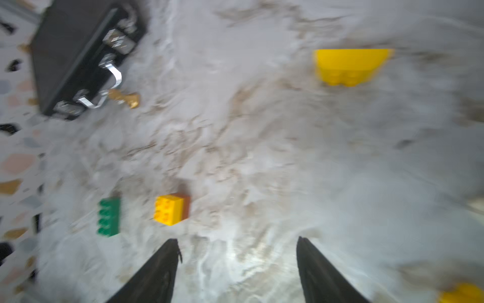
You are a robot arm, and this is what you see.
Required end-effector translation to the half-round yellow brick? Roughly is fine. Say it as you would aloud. one hundred seven millimetres right, then eighty-two millimetres up, then one hundred eighteen millimetres forward
